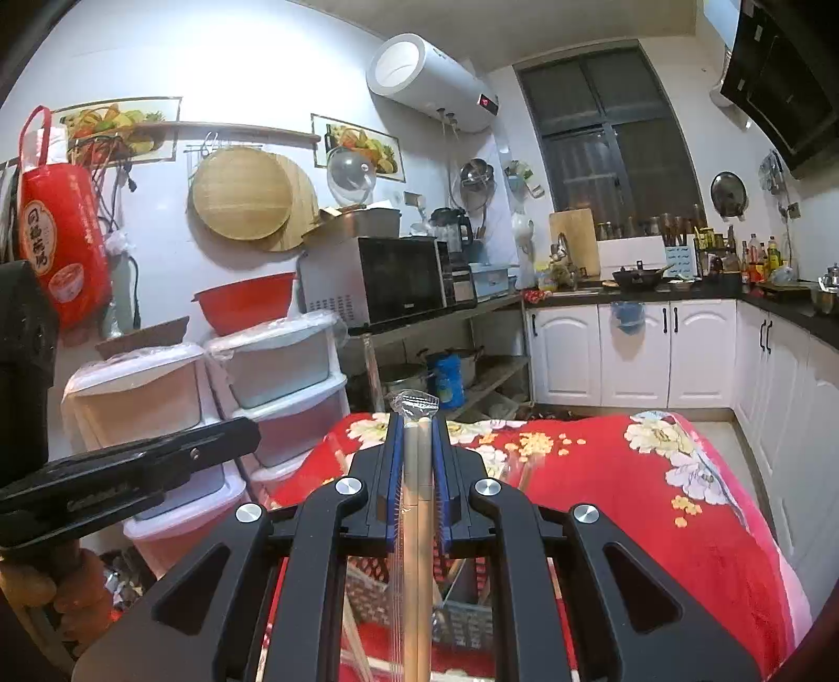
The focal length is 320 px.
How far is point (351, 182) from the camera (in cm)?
122.5
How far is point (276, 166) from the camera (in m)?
0.97
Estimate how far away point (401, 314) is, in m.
1.01
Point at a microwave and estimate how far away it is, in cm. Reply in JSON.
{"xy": [374, 280], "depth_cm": 91.8}
